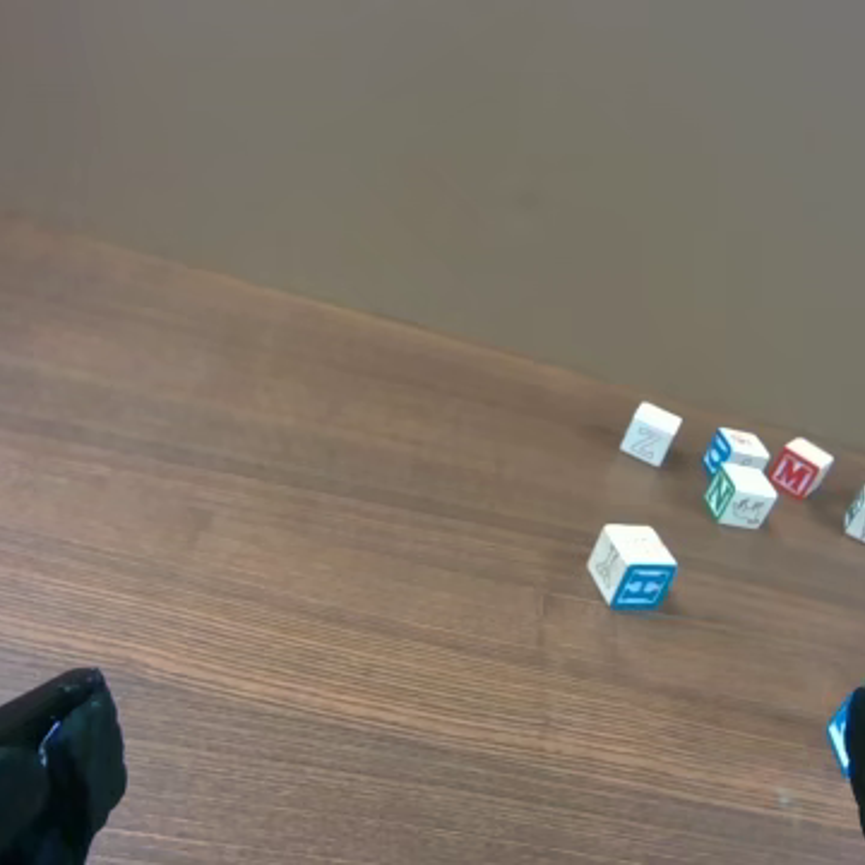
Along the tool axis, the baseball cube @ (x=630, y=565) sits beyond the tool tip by 0.247 m.
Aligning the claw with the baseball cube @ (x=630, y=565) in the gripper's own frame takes 0.066 m right and 0.155 m down.
